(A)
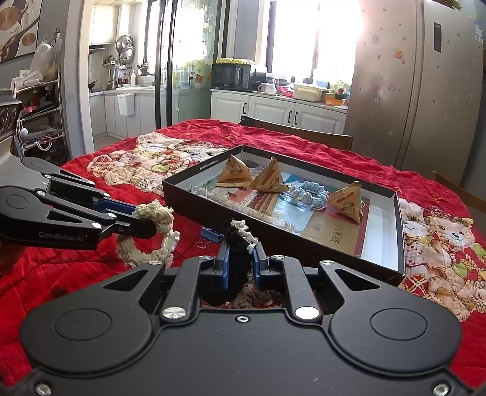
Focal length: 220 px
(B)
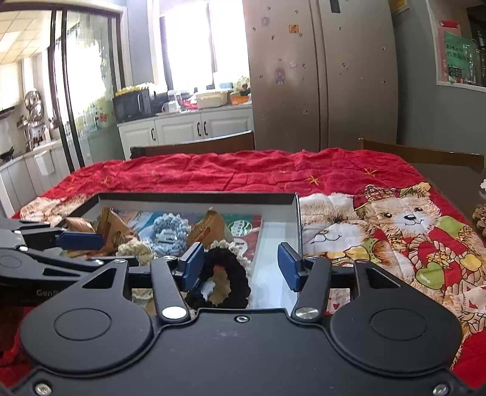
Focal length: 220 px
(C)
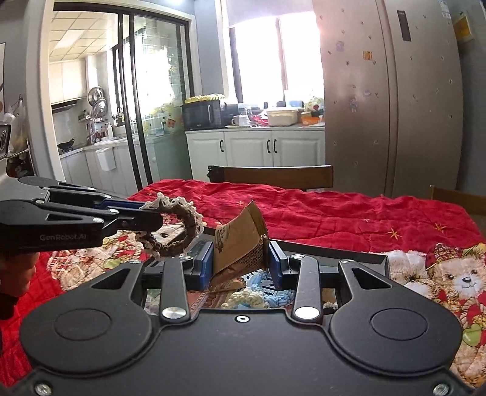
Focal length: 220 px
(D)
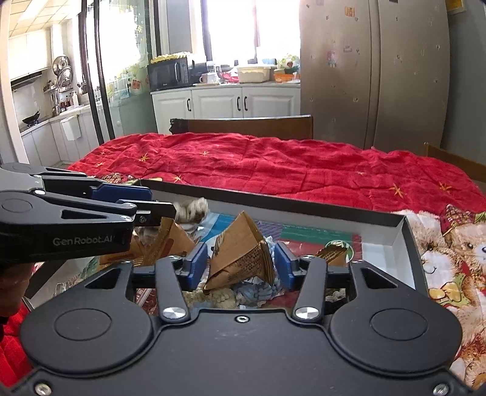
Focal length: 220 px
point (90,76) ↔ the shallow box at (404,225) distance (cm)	198.3
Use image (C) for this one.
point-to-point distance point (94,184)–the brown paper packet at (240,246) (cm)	392.6
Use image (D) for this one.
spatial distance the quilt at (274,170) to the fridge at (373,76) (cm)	105.7
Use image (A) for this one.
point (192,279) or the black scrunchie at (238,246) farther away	black scrunchie at (238,246)
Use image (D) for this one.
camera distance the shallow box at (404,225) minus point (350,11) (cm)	-61.9
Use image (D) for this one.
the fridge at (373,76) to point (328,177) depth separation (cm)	60.8
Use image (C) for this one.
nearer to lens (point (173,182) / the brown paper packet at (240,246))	brown paper packet at (240,246)
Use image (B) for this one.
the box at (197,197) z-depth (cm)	29.6
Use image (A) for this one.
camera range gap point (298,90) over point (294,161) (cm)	136.2
